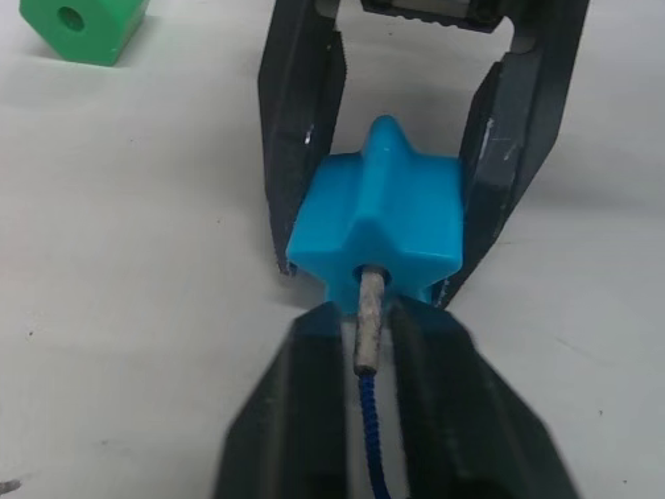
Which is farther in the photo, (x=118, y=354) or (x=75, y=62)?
(x=75, y=62)

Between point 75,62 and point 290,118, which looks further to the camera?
point 75,62

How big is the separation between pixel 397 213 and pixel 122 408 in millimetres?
67

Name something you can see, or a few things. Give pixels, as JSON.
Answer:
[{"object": "lace", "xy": [376, 460]}]

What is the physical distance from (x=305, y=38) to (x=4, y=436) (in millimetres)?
100

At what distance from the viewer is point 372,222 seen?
9.3cm

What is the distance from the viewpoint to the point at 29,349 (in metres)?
0.11

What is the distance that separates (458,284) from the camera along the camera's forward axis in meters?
0.11

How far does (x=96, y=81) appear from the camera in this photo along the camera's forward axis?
171 mm

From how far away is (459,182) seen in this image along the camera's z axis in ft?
0.36

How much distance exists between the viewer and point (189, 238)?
0.13m

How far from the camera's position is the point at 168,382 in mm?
106

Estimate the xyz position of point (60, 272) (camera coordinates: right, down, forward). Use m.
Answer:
(-0.065, 0.005, 0.122)

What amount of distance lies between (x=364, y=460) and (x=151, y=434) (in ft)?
0.14

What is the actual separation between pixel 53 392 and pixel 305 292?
0.06 m

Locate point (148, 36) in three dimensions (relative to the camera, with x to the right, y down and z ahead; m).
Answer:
(-0.067, -0.077, 0.188)

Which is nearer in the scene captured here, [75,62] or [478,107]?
[478,107]

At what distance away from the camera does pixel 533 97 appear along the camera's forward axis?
0.10 meters
